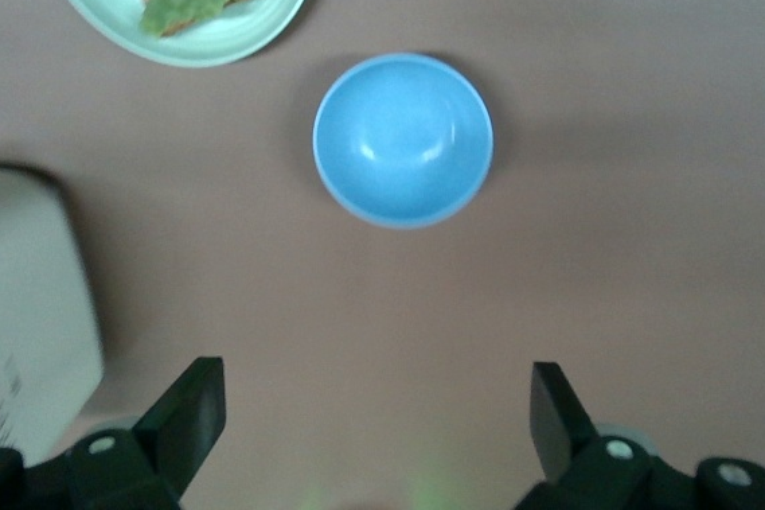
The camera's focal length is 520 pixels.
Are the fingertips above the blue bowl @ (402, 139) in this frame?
no
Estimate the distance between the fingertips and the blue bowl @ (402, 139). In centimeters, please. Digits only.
29.3
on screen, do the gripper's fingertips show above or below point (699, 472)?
above
